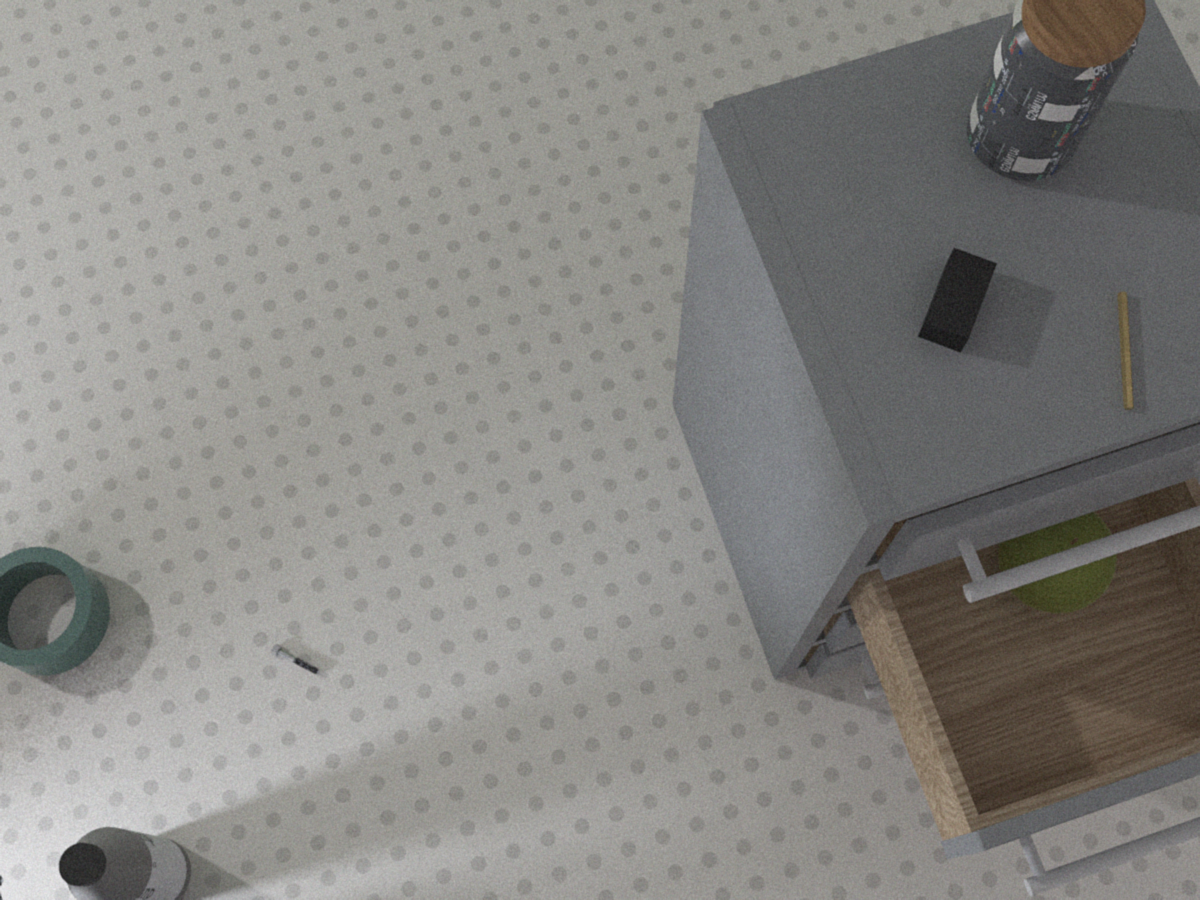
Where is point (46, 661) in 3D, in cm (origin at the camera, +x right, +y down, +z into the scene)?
(-46.1, 17.6, 123.4)

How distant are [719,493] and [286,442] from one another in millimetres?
399

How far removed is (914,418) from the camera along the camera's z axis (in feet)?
2.65

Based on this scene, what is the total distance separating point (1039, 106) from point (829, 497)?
243 mm

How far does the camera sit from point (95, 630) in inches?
49.87

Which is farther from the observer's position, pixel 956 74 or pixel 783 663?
pixel 783 663

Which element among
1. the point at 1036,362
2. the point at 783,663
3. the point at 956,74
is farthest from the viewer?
the point at 783,663

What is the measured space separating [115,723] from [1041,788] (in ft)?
2.50

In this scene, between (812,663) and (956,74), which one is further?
(812,663)

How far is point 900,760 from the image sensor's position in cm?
124.7

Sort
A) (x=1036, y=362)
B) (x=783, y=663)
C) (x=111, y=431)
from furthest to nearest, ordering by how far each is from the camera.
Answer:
1. (x=111, y=431)
2. (x=783, y=663)
3. (x=1036, y=362)

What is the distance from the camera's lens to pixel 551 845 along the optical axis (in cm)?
122.9

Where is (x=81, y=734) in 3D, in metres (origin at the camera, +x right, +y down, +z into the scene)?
(-0.442, 0.243, 1.263)

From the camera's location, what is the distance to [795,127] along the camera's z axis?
0.86 meters

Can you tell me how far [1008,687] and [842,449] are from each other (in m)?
0.29

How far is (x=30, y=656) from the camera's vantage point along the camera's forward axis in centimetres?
123.5

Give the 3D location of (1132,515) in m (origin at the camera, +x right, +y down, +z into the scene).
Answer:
(0.373, 0.046, 1.038)

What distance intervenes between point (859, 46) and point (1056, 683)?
2.377ft

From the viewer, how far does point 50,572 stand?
1.30 meters

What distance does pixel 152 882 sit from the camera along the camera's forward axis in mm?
1129

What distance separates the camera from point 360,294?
1387 millimetres

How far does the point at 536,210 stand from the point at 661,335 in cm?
17.5

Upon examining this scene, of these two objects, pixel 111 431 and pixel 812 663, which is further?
pixel 111 431
